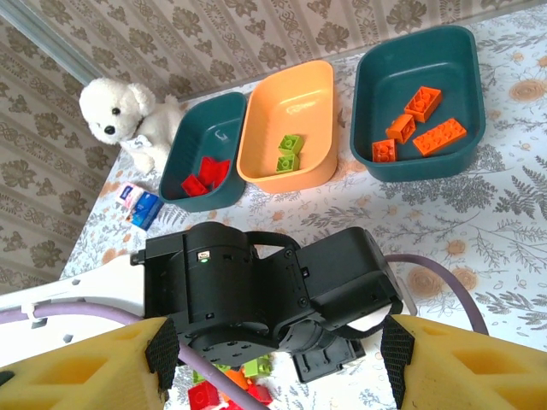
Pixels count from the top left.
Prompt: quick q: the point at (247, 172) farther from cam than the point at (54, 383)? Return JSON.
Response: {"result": true}

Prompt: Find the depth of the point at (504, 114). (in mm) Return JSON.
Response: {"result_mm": 452}

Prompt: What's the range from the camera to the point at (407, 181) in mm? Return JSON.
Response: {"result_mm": 462}

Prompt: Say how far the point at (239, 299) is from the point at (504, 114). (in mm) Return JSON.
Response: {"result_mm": 461}

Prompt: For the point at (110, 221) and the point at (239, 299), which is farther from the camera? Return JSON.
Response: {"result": "point at (110, 221)"}

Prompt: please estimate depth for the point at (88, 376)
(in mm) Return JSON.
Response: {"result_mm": 69}

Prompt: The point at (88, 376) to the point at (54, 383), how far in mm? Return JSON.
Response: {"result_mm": 8}

